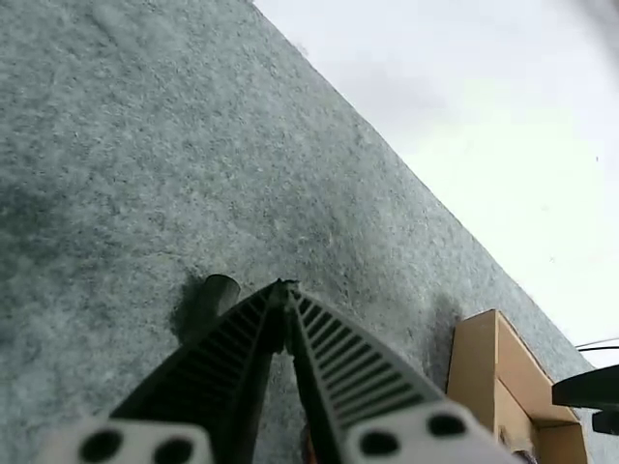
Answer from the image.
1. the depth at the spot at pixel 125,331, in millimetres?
Around 177 mm.
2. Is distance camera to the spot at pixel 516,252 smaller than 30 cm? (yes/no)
No
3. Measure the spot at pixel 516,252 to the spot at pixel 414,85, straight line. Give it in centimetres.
They're about 27.0 cm apart.
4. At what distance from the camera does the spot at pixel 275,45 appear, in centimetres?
38.4 cm, roughly.
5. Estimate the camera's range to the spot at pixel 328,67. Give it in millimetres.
Roughly 424 mm.
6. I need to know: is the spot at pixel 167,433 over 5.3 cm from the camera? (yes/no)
Yes
